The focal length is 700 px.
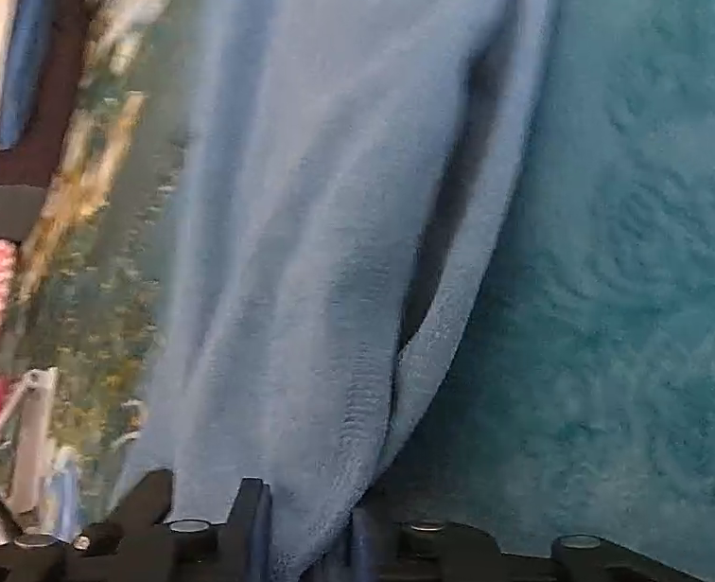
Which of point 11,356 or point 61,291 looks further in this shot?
point 11,356

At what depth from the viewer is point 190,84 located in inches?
16.77

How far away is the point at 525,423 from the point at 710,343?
48 millimetres

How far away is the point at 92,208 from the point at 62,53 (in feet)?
1.015

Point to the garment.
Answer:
(357, 182)

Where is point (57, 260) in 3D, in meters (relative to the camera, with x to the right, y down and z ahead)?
(-0.275, -0.030, 0.608)

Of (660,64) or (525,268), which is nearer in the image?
(660,64)

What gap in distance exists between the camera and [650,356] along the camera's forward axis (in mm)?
134

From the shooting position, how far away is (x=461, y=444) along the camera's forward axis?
0.170 meters

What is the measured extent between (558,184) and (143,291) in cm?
27.9

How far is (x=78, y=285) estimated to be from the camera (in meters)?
0.530

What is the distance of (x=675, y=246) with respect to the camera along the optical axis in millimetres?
135

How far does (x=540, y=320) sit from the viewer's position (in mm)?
160

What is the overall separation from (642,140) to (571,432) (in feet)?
0.219

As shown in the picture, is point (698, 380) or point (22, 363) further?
point (22, 363)

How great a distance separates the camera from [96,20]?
2.585 feet

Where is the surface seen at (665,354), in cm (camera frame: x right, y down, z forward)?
(6.2, 1.2, 13.1)

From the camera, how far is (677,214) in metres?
0.137
